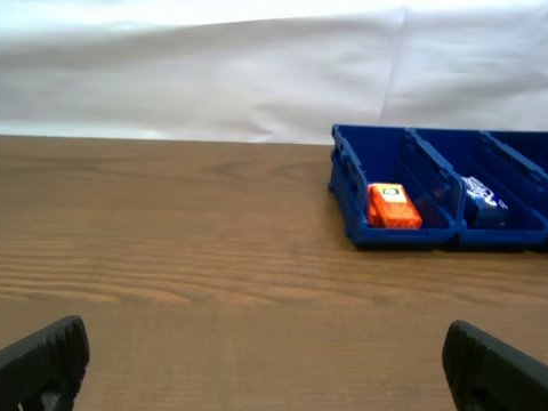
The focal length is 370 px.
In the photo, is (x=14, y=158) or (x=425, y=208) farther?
(x=14, y=158)

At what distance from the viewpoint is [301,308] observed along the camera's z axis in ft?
1.043

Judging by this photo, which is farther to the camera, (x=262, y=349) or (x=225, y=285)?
(x=225, y=285)

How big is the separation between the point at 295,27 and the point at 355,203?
280mm

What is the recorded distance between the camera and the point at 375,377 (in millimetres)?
269

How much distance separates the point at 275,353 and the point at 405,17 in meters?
0.472

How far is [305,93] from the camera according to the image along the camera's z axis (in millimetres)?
561

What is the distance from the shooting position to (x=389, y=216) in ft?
1.228

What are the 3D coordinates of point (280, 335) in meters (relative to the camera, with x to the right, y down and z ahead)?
(0.005, 0.103, 0.294)

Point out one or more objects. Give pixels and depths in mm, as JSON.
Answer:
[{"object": "tray", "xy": [473, 233], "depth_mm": 377}]

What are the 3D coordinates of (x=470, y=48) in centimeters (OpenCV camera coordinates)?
(28.2, -22.5, 54.1)

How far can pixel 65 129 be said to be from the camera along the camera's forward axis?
1.900 ft

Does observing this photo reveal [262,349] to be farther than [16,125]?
No

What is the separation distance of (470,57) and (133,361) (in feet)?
1.912

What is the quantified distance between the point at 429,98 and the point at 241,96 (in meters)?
0.289

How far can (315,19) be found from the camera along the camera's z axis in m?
0.507

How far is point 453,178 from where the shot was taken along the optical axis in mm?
370

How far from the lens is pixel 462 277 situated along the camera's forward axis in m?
0.366
